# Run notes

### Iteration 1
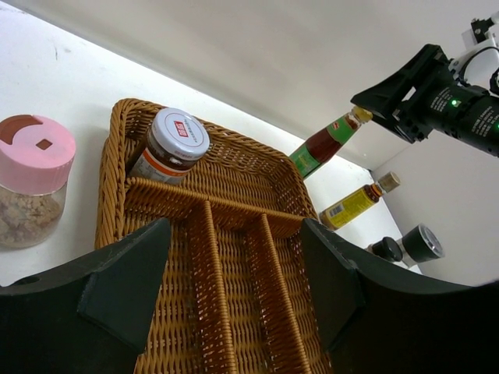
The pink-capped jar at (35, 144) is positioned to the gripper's left.
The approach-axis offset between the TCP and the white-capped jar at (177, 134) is 15cm.

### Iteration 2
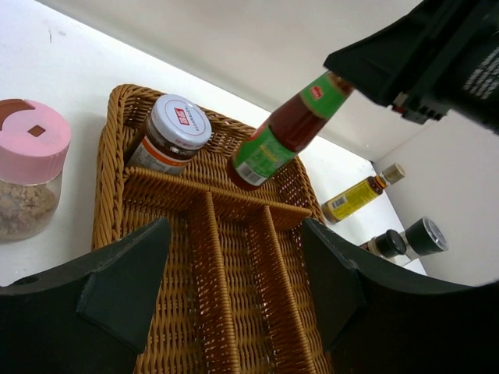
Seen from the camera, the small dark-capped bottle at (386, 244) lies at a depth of 44cm.
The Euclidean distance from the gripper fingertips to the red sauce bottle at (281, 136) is 18cm.
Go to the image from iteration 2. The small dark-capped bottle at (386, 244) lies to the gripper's right.
